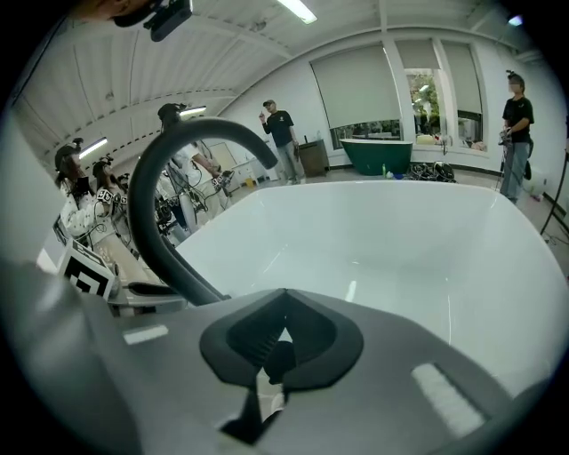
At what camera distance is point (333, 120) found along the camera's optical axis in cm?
234.1

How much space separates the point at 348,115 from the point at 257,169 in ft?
9.17

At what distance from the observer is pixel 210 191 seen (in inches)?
43.08

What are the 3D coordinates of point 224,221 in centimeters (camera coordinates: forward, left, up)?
(77.2, 39.0, 1.8)

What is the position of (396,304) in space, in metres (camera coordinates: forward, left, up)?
(0.475, -0.511, -0.377)

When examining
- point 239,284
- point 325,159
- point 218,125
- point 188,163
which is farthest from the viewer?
point 325,159

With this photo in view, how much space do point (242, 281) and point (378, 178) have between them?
2327mm

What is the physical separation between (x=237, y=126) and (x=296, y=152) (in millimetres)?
2701

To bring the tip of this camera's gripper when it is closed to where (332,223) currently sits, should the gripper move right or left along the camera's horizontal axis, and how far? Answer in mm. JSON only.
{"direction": "right", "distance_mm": 258}

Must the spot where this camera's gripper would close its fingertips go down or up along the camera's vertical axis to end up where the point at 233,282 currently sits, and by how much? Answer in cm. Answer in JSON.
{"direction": "down", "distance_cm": 29.3}

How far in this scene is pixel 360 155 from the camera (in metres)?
1.90

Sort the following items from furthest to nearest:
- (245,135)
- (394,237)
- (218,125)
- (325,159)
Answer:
1. (325,159)
2. (394,237)
3. (245,135)
4. (218,125)

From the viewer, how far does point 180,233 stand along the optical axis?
2124 mm

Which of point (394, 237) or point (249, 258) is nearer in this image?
point (394, 237)

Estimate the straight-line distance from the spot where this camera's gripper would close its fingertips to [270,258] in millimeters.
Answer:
841

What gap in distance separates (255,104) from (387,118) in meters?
3.08

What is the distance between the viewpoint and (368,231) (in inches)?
25.31

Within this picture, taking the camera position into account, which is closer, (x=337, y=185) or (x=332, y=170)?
(x=337, y=185)

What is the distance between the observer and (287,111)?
8.392 ft

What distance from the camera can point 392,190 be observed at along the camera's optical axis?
1.651 ft

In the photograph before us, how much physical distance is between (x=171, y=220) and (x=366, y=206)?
4518 mm

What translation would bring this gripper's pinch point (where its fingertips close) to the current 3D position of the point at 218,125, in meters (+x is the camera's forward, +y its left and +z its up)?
(0.007, 0.067, 0.158)

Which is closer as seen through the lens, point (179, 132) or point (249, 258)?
point (179, 132)

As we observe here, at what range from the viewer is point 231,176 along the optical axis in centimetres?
127.0

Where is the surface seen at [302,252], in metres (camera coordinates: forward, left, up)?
(0.913, -0.098, -0.195)

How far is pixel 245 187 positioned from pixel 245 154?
105.9 cm

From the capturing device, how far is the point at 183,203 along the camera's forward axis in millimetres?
1014
